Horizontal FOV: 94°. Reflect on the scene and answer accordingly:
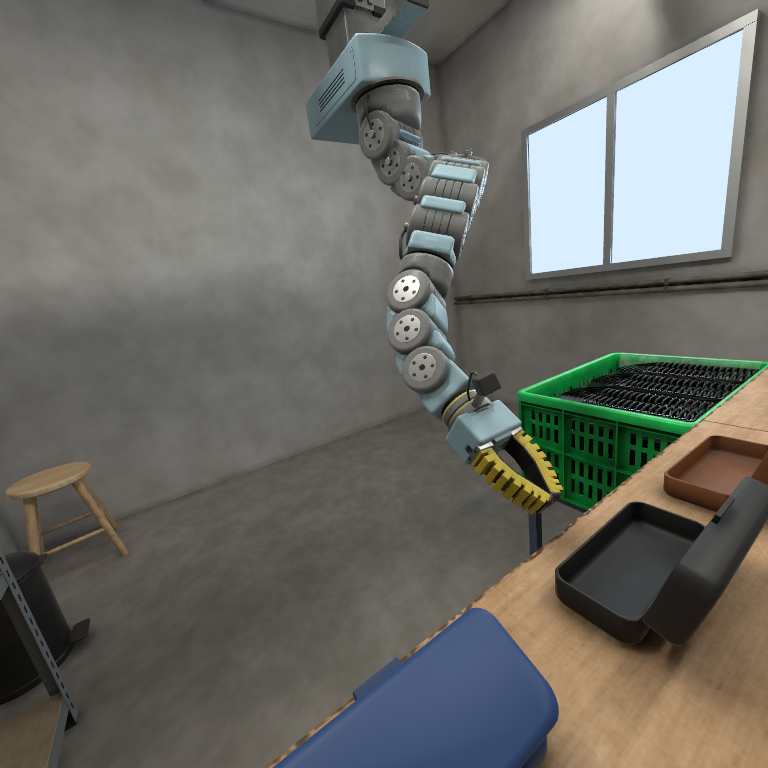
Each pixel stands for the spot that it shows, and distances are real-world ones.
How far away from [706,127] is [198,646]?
299.1 centimetres

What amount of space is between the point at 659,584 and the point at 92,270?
8.009 feet

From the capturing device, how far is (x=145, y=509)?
2.11 meters

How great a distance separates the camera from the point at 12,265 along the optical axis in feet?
5.48

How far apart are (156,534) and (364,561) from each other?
1173mm

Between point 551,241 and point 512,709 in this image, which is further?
point 551,241

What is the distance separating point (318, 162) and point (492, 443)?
2.56 meters

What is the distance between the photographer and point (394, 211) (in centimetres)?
275.0

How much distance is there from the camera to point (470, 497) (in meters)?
1.80

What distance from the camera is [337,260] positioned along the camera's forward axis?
8.372ft

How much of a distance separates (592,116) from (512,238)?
2.579ft

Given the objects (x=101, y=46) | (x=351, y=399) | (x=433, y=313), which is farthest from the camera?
(x=351, y=399)

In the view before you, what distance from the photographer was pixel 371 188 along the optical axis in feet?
8.59

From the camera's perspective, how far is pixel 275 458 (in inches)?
98.76

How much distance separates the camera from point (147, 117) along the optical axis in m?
1.86

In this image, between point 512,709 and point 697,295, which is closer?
point 512,709

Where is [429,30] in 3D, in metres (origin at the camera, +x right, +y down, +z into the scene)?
(0.306, -2.378, 2.382)

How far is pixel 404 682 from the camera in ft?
0.71

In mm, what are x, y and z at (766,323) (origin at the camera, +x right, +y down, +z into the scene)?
(1774, -281, 1642)

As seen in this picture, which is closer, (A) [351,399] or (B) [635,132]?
(B) [635,132]

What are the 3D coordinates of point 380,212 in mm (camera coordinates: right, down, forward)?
(-27, -1300, 2685)

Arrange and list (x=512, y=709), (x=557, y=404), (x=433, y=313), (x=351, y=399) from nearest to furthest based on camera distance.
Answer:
(x=512, y=709), (x=433, y=313), (x=557, y=404), (x=351, y=399)

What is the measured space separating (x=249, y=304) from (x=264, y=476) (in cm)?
111.9
